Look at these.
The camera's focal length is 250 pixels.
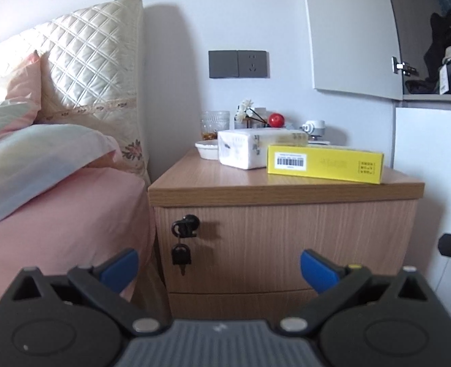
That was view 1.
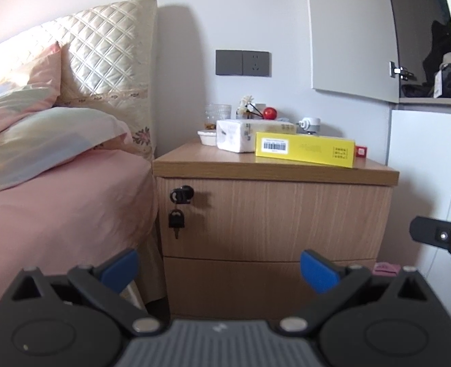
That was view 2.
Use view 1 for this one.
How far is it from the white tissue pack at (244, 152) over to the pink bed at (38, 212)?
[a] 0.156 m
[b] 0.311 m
[b] 0.311 m
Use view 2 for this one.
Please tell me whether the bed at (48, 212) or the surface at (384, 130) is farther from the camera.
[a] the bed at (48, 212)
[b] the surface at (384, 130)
[b] the surface at (384, 130)
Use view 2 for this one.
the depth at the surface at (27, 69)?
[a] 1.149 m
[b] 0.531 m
[b] 0.531 m
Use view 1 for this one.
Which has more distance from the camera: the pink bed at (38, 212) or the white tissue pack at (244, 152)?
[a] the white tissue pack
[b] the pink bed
[a] the white tissue pack
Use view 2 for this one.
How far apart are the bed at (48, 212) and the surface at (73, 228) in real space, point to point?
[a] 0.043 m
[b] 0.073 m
[a] 0.043 m
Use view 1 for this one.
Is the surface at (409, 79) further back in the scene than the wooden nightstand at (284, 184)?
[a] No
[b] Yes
[b] Yes
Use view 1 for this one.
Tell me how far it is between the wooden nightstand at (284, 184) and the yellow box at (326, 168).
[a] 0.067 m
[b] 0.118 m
[a] 0.067 m
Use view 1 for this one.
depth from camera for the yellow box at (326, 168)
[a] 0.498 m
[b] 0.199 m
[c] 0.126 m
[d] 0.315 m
[d] 0.315 m
